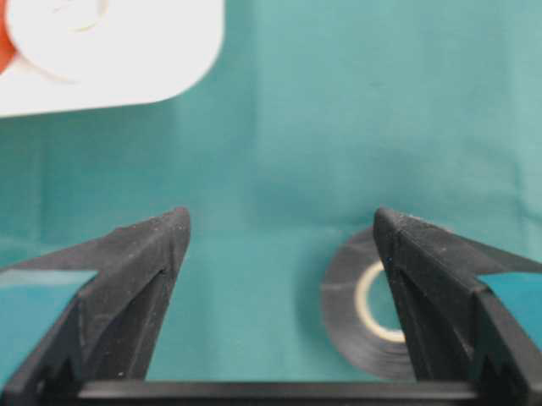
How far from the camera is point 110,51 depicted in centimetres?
27.5

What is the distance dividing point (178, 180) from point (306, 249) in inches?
2.94

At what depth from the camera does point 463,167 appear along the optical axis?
0.26 meters

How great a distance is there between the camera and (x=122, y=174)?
282mm

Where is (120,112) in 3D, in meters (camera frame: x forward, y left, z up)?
(0.289, 0.076, 0.047)

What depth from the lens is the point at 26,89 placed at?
294 mm

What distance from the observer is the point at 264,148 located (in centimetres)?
27.7

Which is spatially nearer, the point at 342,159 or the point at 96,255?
the point at 96,255

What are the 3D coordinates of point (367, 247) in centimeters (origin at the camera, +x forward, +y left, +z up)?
(24.7, -4.8, -2.2)

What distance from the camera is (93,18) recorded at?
0.29 m

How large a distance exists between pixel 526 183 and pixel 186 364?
0.19 meters

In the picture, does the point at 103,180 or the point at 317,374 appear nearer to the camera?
the point at 317,374

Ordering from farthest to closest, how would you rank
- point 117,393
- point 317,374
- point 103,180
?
point 103,180 > point 317,374 > point 117,393

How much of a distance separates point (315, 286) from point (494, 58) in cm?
14.7

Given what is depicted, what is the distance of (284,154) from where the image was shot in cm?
27.5

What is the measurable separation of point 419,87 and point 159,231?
191mm

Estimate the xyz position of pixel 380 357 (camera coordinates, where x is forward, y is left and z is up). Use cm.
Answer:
(23.7, -5.2, -7.0)

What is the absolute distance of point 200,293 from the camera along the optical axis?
0.27m

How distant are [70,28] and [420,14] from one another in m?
0.19

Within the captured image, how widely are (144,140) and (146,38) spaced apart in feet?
0.18

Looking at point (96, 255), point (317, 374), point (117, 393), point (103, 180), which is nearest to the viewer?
point (117, 393)

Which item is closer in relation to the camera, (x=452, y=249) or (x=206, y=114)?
(x=452, y=249)

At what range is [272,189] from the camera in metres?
0.27
